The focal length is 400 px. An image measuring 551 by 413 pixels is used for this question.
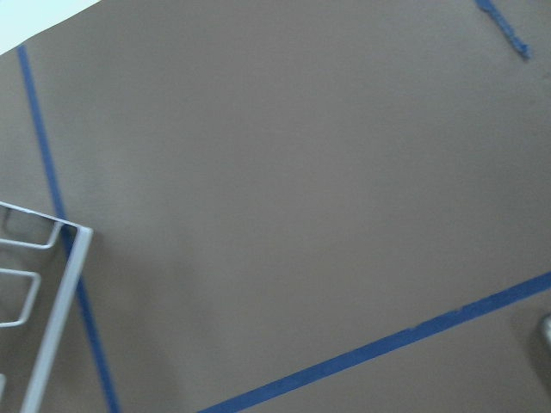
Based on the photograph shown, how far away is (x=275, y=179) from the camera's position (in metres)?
0.357

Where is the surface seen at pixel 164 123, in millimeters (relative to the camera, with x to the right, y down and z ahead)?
(-110, -84, 393)

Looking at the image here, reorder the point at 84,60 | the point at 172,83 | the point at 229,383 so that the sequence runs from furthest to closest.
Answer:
1. the point at 84,60
2. the point at 172,83
3. the point at 229,383

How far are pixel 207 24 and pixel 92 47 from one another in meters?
0.131

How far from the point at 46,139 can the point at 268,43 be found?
0.822 feet

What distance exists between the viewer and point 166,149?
1.268 ft

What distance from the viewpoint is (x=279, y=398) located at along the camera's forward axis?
0.321 metres

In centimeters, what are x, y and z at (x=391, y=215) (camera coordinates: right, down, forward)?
(9.5, 0.5, 33.0)

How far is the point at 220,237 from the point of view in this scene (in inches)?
14.07

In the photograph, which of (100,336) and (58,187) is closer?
(100,336)

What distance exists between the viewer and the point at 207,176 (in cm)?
37.1

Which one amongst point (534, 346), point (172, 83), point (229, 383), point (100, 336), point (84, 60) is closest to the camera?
point (534, 346)

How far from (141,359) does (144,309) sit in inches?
1.68

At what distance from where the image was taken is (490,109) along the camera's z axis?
0.329 m

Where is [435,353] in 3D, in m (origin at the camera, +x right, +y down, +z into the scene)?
(0.121, 0.109, 0.303)

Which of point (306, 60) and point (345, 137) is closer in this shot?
point (345, 137)

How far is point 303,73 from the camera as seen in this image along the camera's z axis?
0.371 m

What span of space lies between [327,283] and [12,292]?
0.301 meters

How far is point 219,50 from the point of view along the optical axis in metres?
0.395

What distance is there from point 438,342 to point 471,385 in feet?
0.121

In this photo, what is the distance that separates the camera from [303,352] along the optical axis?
32.4 centimetres

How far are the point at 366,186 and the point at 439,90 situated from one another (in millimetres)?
103

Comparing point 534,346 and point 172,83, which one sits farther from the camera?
point 172,83
